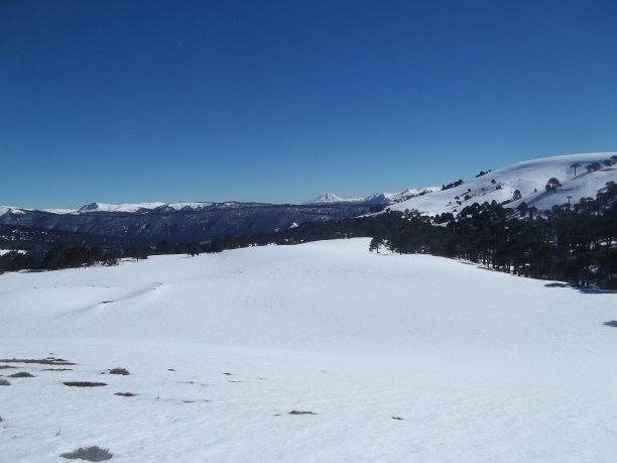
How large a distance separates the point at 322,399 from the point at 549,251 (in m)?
69.9

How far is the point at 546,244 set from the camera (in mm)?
76062

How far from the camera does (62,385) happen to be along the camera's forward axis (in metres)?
12.5

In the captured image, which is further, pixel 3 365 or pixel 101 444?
pixel 3 365

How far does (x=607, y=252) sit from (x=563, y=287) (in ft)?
74.9

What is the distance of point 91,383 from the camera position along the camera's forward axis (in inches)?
520

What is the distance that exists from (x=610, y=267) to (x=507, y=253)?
20141mm

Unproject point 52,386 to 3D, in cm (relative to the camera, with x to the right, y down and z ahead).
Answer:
(-789, 479, 1233)

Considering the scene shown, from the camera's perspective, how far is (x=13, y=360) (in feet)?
59.6

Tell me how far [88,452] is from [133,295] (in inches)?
1811

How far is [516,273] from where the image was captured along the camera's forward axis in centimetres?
7675

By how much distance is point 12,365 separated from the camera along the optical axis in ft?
53.2

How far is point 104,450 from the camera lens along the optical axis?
7578 millimetres

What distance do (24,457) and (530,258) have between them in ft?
265

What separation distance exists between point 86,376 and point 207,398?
5.49 m

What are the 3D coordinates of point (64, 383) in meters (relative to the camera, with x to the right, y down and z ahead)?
(-7.87, 4.90, 12.87)

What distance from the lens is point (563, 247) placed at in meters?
73.4

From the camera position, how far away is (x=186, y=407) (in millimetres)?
11086

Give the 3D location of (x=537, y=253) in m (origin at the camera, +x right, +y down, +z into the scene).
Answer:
(40.47, 3.91, 70.50)
